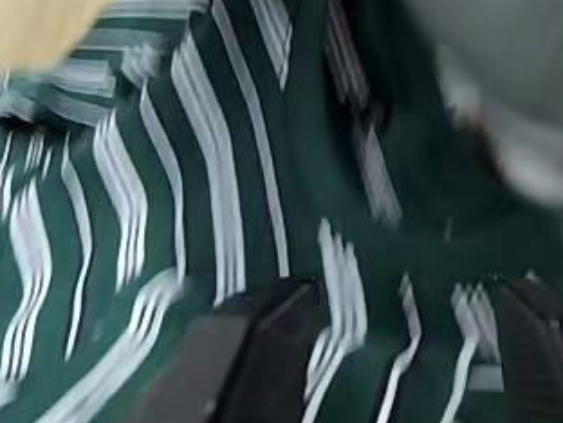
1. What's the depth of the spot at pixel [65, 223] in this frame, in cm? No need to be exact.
22 centimetres.
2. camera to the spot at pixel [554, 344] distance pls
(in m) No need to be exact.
0.06 metres.
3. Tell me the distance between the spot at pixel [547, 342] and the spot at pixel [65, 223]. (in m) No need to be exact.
0.19 metres.
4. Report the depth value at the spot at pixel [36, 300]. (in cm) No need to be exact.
20 centimetres.
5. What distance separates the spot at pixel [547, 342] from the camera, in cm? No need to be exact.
7 centimetres.
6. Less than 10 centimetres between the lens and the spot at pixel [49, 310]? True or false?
False.
